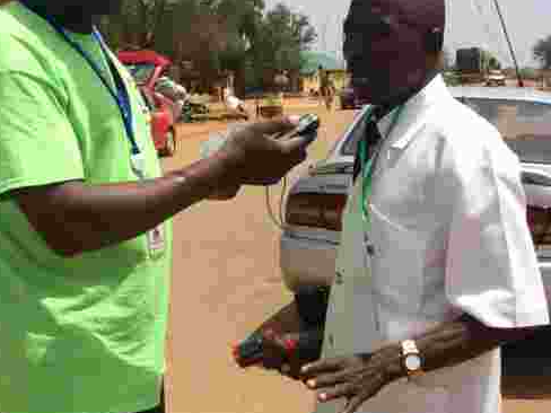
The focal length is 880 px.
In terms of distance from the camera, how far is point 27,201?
1484 millimetres

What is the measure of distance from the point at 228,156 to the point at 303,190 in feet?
11.4

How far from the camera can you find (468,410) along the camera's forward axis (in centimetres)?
178

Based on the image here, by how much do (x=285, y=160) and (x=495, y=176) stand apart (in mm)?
443

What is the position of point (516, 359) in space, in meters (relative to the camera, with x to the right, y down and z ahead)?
(1.45, 0.92, 5.35)

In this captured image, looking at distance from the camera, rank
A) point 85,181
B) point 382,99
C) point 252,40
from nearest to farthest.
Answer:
point 85,181 < point 382,99 < point 252,40

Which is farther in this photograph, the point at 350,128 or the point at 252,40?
the point at 252,40

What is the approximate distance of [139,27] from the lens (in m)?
38.5

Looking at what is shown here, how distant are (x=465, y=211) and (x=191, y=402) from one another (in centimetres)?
321

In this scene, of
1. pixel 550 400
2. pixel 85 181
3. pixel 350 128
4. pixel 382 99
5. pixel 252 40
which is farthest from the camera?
pixel 252 40

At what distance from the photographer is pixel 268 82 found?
6780 centimetres

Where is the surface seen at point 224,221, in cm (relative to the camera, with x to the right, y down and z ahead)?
(-60, 17, 1015)

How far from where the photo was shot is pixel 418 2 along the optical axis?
1.82 meters

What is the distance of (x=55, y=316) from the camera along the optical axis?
160 centimetres

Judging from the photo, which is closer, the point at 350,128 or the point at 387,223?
the point at 387,223

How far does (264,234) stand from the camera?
9.35 metres

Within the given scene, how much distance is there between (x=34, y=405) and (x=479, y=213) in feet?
2.99

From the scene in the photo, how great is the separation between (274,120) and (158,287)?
1.43 ft

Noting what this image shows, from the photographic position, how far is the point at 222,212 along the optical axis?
10860 millimetres

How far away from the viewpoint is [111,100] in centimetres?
168

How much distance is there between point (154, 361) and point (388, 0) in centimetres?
89

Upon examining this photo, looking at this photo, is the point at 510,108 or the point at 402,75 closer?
the point at 402,75

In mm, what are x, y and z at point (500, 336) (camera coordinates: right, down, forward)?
(431, 249, 1703)
